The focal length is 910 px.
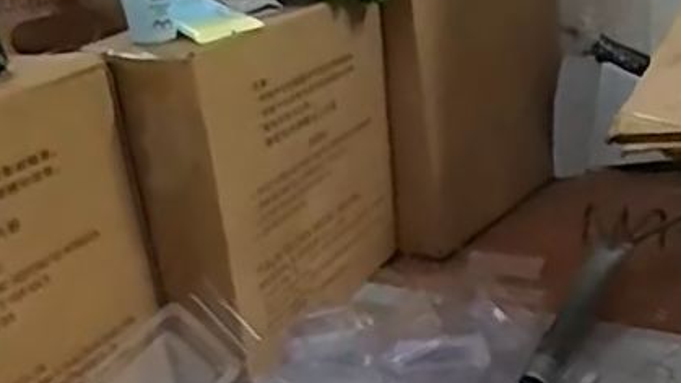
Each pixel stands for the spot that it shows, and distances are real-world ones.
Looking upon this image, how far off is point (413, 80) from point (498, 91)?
0.467ft

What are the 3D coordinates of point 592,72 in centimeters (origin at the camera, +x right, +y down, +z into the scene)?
(31.2, -14.8, 110.8)

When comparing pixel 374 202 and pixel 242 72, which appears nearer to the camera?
pixel 242 72

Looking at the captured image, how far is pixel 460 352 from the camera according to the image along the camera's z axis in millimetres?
640

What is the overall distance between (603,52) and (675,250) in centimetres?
34.3

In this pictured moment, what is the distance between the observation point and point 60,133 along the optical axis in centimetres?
61.0

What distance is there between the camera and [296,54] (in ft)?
2.44

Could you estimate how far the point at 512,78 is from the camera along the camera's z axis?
99.6cm

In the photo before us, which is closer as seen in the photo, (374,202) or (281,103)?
(281,103)

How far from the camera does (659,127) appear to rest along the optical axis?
1.807 ft

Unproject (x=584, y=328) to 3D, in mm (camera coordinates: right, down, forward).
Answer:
(197, 111, 722)

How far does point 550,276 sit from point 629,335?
179mm

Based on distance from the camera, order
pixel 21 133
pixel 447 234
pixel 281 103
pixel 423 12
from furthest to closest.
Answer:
pixel 447 234, pixel 423 12, pixel 281 103, pixel 21 133

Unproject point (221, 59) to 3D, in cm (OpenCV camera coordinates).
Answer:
(-8.4, -9.5, 65.8)

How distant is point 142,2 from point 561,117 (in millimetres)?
613

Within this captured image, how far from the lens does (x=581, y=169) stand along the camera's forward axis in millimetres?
1116

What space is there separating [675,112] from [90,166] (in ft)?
1.27

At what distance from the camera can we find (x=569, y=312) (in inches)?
28.82

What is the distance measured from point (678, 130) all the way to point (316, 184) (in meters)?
0.33

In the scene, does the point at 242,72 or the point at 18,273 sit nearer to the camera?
the point at 18,273

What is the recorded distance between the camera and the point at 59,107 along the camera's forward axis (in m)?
0.61

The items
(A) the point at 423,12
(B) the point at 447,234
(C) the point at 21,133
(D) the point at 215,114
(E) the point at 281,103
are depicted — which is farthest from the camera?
(B) the point at 447,234

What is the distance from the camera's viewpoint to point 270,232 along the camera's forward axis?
0.73 metres
